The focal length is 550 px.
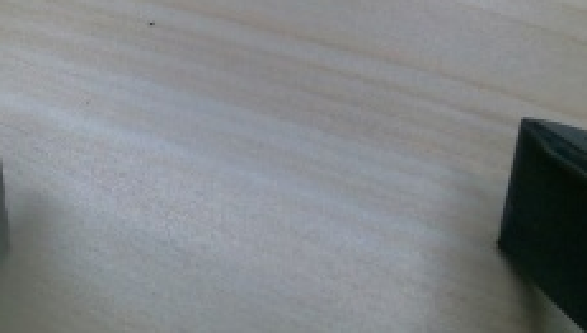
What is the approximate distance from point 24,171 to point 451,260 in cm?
8.1

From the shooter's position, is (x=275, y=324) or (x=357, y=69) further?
(x=357, y=69)

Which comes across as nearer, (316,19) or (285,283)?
(285,283)

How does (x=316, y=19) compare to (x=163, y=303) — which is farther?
(x=316, y=19)

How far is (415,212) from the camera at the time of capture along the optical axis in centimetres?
10.9

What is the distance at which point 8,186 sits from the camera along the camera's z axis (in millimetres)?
99

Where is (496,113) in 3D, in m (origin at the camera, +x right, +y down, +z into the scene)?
(0.041, -0.011, 0.119)

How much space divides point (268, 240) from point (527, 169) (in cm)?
4.3

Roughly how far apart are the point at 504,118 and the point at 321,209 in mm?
43

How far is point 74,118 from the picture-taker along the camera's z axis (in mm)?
105

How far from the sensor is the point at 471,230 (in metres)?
0.109

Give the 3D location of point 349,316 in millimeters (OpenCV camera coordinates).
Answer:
(9, 25, 100)

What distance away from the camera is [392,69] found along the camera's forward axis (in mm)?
120

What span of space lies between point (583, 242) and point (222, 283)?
0.054m

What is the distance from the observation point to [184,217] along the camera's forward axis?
10.2 centimetres

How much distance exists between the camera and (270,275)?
0.329 ft

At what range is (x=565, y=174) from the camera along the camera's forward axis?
8.1 centimetres

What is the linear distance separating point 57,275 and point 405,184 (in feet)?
0.218

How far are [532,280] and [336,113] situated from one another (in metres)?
0.046

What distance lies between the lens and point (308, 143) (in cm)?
11.1

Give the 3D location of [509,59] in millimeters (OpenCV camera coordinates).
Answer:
(46, -23, 125)
